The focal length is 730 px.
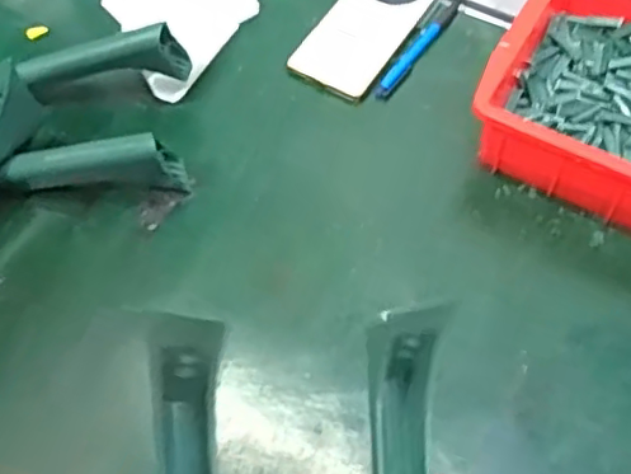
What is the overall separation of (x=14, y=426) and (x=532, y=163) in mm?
392

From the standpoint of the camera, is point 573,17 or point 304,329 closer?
point 304,329

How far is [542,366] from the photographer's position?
0.487 metres

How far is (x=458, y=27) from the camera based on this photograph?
2.110ft

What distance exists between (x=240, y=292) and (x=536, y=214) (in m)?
0.228

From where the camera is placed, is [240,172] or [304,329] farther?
[240,172]

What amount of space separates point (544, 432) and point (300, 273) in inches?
7.85

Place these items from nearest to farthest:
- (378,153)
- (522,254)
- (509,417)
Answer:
(509,417)
(522,254)
(378,153)

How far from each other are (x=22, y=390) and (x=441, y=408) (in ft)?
0.900

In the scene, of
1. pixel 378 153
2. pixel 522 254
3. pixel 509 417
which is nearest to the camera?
pixel 509 417

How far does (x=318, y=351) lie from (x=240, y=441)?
0.252 ft

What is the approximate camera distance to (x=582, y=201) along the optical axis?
21.16 inches

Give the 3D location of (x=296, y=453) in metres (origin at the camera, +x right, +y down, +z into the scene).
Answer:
(-0.011, 0.135, 0.473)

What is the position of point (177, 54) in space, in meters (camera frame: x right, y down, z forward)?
(-0.110, -0.148, 0.600)

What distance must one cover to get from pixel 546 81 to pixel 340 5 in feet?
0.658

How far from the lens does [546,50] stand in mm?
588

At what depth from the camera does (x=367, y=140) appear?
0.592 metres

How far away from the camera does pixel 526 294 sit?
515 mm

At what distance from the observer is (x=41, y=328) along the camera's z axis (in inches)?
21.05

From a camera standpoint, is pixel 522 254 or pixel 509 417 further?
pixel 522 254

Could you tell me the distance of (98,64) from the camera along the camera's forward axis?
1.877 feet

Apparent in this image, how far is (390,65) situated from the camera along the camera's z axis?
0.626m

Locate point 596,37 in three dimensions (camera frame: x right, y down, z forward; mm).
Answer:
(234, -167, 584)
